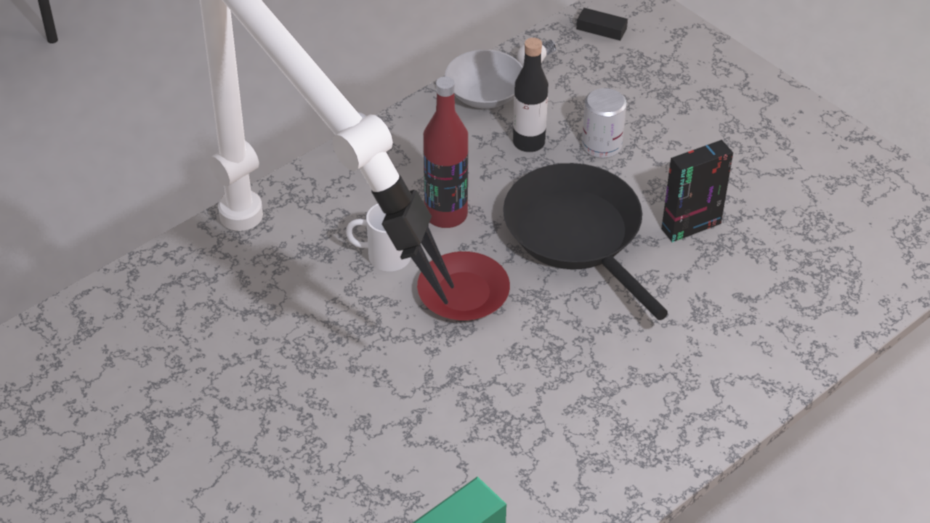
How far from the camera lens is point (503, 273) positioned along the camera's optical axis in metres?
2.72

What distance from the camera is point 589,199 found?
2.86 meters

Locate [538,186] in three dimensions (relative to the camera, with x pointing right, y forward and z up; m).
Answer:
(0.130, 2.862, 0.133)

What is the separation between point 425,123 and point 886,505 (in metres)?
1.21

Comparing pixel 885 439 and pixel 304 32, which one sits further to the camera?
pixel 304 32

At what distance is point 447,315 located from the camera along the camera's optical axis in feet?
8.72

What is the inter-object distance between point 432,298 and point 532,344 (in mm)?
188

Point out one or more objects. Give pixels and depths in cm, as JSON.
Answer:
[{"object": "box", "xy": [601, 24], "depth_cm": 315.8}, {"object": "can", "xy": [604, 123], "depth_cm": 287.3}]

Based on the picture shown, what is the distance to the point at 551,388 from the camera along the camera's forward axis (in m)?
2.58

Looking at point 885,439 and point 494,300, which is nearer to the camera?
point 494,300

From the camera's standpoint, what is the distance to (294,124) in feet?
13.14

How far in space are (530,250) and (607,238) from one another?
15.4 centimetres

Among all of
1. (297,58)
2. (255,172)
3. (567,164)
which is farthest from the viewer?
(255,172)

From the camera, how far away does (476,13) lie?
4.30 meters

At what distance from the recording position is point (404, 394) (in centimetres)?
257.0

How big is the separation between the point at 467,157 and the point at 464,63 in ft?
1.28

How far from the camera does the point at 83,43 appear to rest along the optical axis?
4.21 m

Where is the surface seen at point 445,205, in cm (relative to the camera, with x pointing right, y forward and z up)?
(-3.3, 277.7, 9.7)
